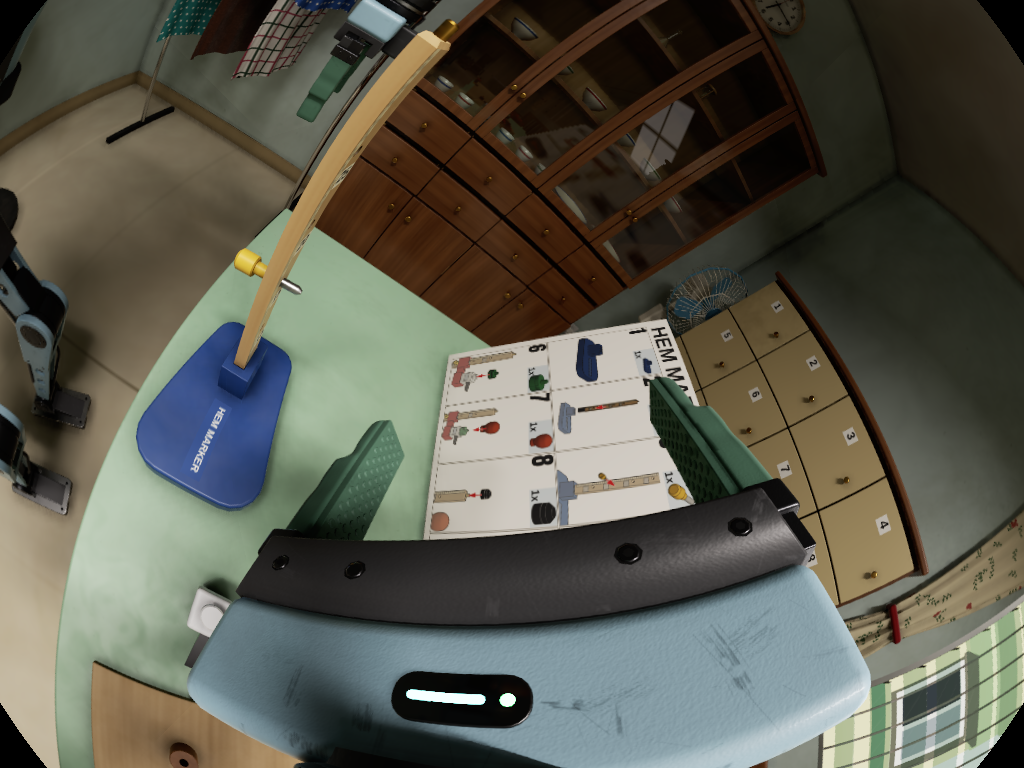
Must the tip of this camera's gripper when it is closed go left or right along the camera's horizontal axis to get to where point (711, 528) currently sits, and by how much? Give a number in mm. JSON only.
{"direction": "right", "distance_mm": 31}

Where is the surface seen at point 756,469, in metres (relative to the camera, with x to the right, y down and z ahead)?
(0.064, 0.022, 0.078)

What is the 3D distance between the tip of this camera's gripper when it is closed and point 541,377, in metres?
0.287

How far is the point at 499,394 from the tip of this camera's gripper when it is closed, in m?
0.284

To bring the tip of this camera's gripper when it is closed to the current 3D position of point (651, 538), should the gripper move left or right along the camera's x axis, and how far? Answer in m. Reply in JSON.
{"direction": "right", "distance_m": 0.021}

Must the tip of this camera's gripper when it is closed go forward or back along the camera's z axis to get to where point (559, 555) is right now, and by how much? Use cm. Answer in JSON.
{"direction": "back", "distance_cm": 9.5}

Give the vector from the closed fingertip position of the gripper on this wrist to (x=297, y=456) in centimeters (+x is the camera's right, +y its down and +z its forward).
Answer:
(-19.9, 5.0, 13.6)

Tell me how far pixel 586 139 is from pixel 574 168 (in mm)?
115

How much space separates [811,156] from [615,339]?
1396 mm

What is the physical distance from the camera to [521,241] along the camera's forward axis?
51.63 inches

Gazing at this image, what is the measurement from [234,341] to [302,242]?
6.67 inches

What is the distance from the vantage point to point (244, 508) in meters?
0.229

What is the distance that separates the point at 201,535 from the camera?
0.624 ft

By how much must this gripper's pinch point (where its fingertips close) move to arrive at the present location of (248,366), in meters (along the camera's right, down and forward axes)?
(-0.211, -0.030, 0.083)

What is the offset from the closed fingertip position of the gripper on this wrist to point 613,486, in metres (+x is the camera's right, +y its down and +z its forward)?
(0.094, 0.082, 0.177)

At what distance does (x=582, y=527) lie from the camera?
0.202ft

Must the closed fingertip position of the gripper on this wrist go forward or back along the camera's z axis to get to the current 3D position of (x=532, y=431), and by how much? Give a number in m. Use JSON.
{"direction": "forward", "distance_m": 0.240}

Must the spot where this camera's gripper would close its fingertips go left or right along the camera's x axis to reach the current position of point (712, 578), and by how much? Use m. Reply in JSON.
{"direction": "right", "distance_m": 0.027}

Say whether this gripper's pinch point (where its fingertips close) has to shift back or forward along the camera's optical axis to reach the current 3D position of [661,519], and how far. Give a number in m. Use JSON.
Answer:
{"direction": "back", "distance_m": 0.093}

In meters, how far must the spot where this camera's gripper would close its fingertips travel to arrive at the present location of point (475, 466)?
0.245
